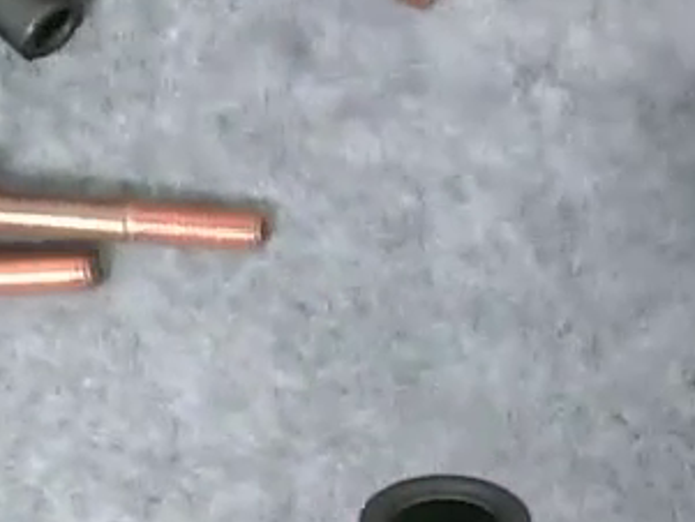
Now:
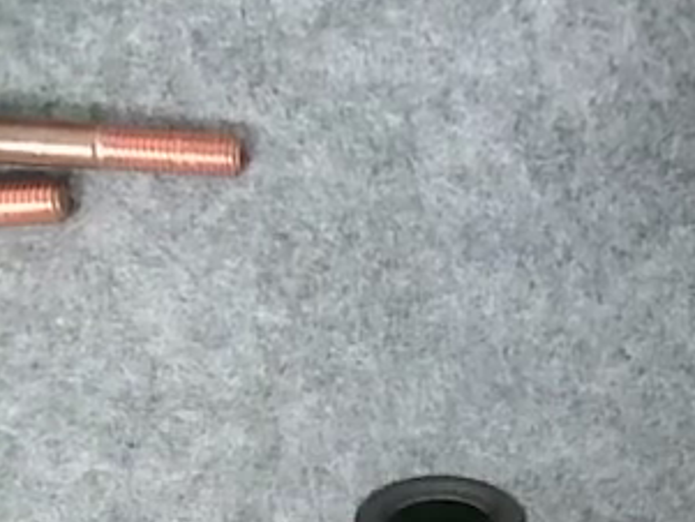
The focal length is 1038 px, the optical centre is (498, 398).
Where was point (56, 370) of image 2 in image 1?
[83, 429]
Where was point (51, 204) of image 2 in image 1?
[83, 274]
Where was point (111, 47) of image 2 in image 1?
[143, 130]
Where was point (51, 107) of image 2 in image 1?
[86, 184]
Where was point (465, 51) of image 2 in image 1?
[475, 139]
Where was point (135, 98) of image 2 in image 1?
[164, 177]
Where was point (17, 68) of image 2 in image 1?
[54, 147]
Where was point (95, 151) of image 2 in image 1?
[126, 226]
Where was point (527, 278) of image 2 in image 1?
[531, 348]
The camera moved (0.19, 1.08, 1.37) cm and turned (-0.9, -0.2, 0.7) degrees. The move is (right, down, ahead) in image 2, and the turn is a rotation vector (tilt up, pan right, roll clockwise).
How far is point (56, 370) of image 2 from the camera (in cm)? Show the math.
Match in image 1: (83, 429)
Lens distortion: small
Without the rotation = (83, 429) rotated by (0.9, 0.2, -0.7) degrees = (88, 418)
Parallax in y = 418 - 370 = 48 px
Pixels from centre = 418 - 398 = 20 px
Depth = (focal length × move down - pixels from centre × move ahead) / parallax = (1038 × 1.08 - 20 × 1.37) / 48 = (1121.04 - 27.4) / 48 = 1093.64 / 48 = 22.8 cm
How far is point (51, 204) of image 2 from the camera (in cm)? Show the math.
Match in image 1: (83, 274)
Lens distortion: small
Without the rotation = (83, 274) rotated by (0.9, 0.2, -0.7) degrees = (85, 263)
Parallax in y = 263 - 204 = 59 px
Pixels from centre = 263 - 398 = -135 px
Depth = (focal length × move down - pixels from centre × move ahead) / parallax = (1038 × 1.08 - (-135) × 1.37) / 59 = (1121.04 - (-184.95)) / 59 = 1305.99 / 59 = 22.1 cm
